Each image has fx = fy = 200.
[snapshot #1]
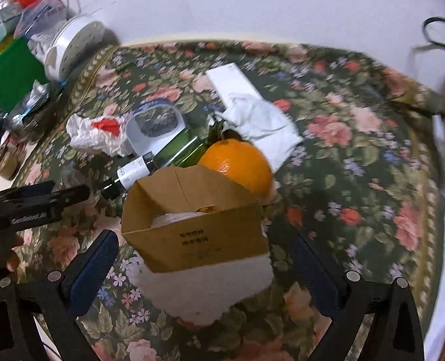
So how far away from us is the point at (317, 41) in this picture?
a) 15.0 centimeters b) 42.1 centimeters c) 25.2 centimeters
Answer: c
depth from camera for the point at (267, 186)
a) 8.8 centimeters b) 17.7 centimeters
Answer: b
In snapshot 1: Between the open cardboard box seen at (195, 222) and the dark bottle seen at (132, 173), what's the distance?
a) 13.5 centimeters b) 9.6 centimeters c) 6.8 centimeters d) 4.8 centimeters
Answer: a
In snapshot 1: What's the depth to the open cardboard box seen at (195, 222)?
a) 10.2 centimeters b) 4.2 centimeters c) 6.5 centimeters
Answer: a
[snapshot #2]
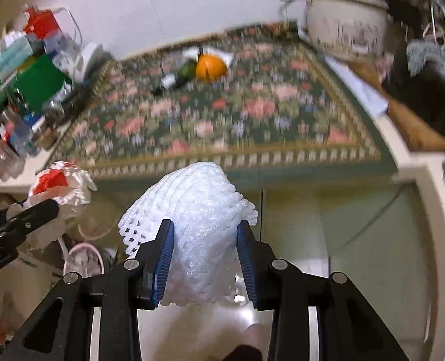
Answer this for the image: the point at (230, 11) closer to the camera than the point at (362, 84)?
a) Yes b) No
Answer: b
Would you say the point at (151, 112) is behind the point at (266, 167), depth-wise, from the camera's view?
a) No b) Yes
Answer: b
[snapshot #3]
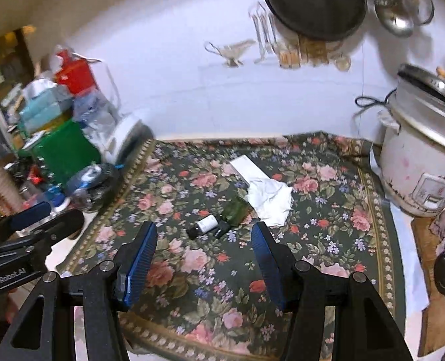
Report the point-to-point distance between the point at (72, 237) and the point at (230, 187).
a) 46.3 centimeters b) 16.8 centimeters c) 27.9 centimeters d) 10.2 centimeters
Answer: a
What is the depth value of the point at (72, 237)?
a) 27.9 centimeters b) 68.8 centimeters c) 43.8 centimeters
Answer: c
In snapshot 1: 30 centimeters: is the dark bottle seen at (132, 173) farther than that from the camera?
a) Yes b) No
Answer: b
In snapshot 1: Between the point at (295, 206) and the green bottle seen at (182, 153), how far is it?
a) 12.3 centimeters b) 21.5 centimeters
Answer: a
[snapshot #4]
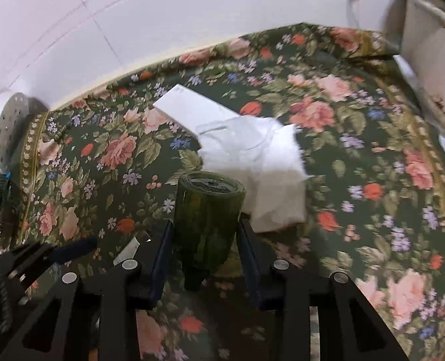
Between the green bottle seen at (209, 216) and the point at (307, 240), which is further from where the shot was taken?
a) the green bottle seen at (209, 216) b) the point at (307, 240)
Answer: b
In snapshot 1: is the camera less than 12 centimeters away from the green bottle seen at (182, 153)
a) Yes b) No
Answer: b
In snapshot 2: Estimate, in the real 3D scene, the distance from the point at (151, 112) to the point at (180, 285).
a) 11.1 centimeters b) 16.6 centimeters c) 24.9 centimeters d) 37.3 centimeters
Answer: d
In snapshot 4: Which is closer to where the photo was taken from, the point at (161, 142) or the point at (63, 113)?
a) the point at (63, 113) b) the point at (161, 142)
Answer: b
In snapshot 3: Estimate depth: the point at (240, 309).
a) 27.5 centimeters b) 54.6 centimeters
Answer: a
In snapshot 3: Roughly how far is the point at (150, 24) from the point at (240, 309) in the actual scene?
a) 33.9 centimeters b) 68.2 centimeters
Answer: b
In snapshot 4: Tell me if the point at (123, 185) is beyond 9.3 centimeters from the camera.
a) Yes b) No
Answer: a
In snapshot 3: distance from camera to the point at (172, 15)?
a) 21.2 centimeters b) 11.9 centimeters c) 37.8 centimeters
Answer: c
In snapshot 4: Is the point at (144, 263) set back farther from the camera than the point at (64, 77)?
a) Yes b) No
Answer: b
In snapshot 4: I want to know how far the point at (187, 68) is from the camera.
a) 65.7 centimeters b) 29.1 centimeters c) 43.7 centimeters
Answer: b
